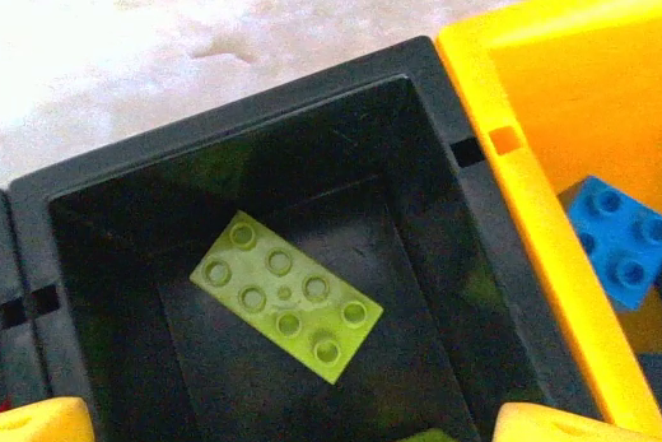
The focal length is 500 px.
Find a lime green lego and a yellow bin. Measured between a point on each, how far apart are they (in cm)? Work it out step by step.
Lime green lego: at (275, 287), depth ≈ 17.7 cm
Yellow bin: at (578, 80), depth ≈ 17.1 cm
Gap across the image ≈ 12.7 cm
Depth gap = 17.7 - 17.1 = 0.6 cm
Distance = √(gap across the image² + depth gap²) = √(12.7² + 0.6²) = 12.7 cm
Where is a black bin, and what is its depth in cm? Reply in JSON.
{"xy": [357, 157], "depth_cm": 17.4}
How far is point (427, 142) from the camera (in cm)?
13.4
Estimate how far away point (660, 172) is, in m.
0.196
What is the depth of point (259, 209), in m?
0.192
